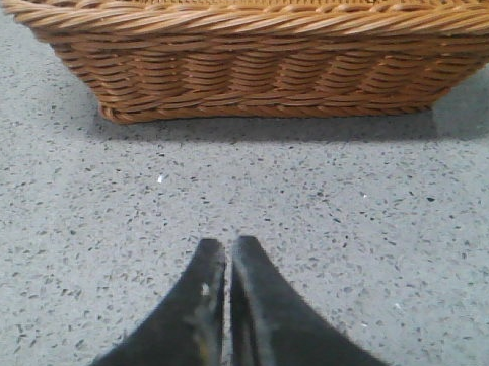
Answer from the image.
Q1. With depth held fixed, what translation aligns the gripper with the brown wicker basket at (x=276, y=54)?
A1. right: 0.024 m, then up: 0.037 m

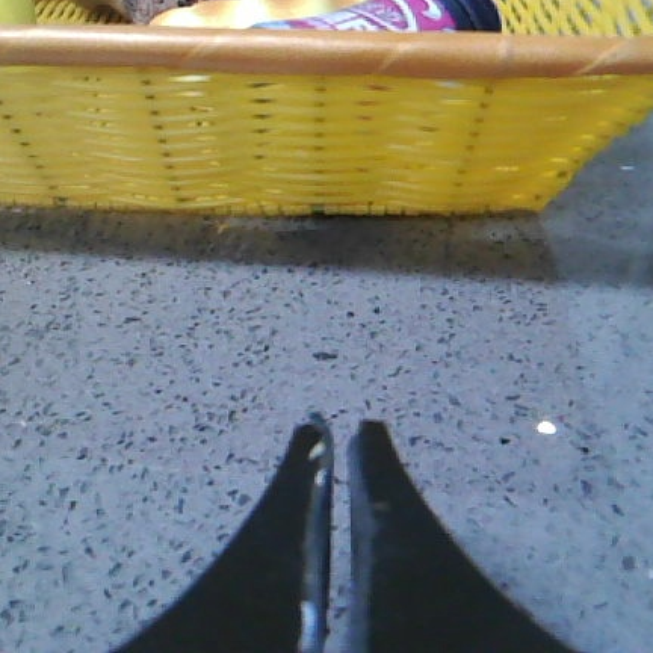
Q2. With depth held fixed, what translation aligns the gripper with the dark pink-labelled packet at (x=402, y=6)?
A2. right: 0.024 m, then up: 0.068 m

